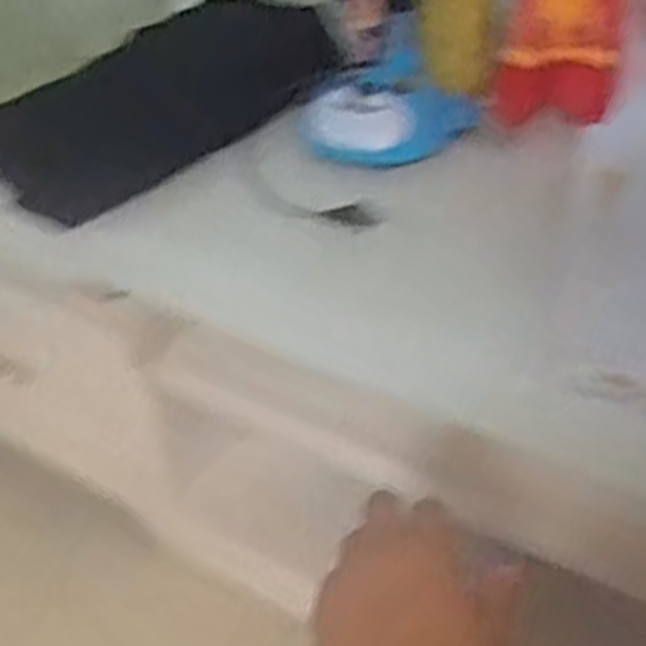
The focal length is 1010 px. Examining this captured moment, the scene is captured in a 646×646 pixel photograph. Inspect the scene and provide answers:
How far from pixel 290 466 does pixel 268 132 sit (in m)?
0.312

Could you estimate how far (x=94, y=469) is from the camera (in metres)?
1.154

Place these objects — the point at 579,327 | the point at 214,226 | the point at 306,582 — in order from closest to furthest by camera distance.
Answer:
the point at 579,327 → the point at 214,226 → the point at 306,582

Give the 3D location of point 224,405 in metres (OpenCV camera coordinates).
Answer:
(-0.092, 0.078, 0.955)

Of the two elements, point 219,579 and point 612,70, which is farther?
point 219,579

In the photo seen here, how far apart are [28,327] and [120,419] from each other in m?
0.136

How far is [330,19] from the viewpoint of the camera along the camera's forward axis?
1.048 meters

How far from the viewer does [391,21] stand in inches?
37.29

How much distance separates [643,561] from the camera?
0.787 metres

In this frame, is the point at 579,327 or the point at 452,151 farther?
the point at 452,151

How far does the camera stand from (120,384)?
102.2 centimetres

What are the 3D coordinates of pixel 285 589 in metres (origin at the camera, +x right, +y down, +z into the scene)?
(-0.039, 0.281, 1.073)

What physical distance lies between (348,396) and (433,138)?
236 millimetres

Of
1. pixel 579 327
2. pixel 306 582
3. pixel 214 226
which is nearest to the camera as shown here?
pixel 579 327

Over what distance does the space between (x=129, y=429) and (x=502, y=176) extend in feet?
1.565

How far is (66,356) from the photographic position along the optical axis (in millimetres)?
1048

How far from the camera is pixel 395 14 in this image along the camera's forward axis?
0.937m

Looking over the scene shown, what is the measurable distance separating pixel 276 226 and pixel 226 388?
19.0 centimetres

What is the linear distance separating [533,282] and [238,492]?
0.402 metres

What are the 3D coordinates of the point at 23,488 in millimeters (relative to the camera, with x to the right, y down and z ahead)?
(-405, 224, 1380)

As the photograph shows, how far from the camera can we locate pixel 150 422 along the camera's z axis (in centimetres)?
103.2

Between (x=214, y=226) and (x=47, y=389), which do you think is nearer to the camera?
(x=214, y=226)

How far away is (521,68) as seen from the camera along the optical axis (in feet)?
2.891
